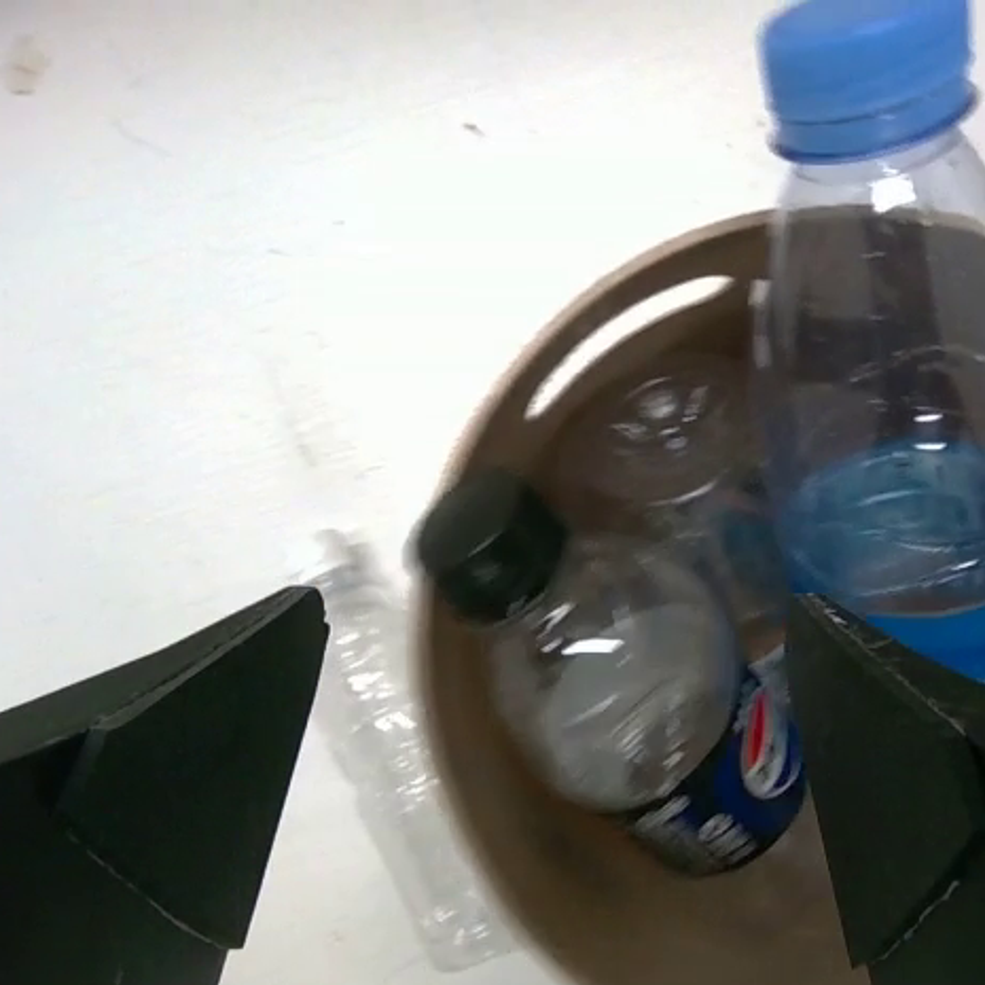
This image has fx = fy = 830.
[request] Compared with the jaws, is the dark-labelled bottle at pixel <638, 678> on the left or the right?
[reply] Right.
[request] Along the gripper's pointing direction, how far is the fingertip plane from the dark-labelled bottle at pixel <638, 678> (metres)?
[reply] Approx. 0.007 metres.
